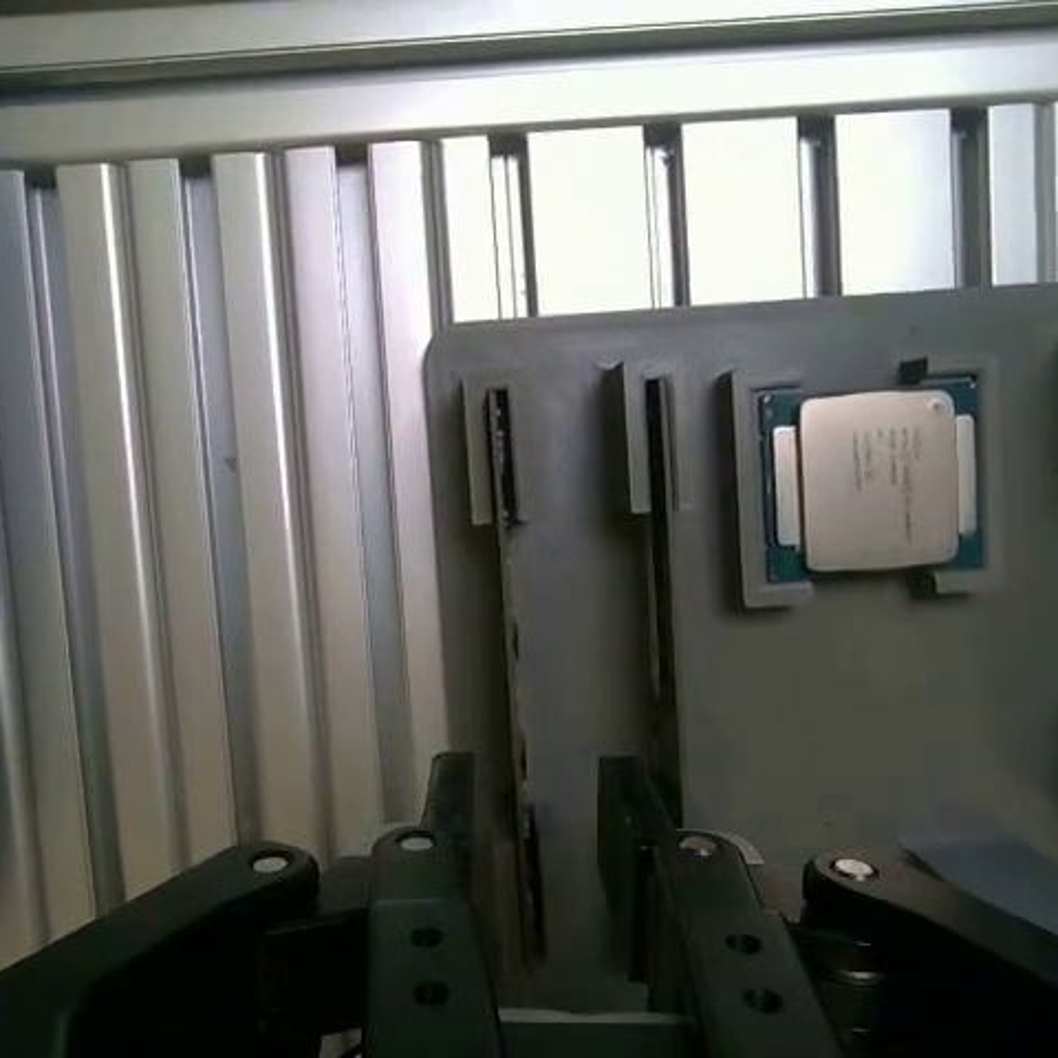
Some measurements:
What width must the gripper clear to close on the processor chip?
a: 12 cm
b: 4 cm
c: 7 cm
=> b: 4 cm
